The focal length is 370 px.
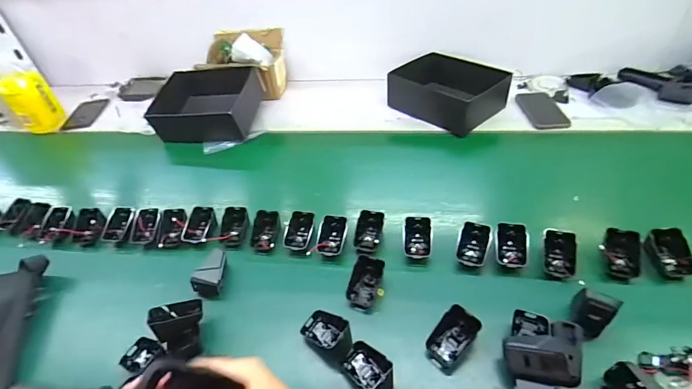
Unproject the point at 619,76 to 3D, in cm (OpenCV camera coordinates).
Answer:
(69.6, -30.1, 93.5)

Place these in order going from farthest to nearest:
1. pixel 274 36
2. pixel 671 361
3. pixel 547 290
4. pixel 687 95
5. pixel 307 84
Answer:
1. pixel 307 84
2. pixel 274 36
3. pixel 687 95
4. pixel 547 290
5. pixel 671 361

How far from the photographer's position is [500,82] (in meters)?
0.843

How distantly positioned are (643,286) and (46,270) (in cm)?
101.8

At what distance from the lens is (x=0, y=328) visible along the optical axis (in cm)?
53.6

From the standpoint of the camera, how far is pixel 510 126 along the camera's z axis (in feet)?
2.742

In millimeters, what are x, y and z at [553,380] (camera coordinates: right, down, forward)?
(223, 201, 397)

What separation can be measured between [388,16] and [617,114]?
3.187ft

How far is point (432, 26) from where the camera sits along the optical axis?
1.409 metres

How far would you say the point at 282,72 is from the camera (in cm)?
104.9

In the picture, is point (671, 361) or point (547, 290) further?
point (547, 290)

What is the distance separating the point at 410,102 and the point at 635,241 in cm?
54.4

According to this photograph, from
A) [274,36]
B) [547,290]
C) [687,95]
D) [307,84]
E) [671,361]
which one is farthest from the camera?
[307,84]

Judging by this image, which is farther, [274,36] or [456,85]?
[274,36]

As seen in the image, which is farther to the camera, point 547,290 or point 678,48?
point 678,48

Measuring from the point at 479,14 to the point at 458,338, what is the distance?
1179 millimetres

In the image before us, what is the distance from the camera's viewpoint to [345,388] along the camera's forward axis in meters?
0.475

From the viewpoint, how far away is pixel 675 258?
20.76 inches

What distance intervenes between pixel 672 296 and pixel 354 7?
142.2cm

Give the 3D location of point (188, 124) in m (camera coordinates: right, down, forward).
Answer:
(-0.409, -0.180, 0.952)

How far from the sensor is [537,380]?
0.405m

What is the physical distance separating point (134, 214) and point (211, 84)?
479 mm

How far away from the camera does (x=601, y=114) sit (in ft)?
2.689
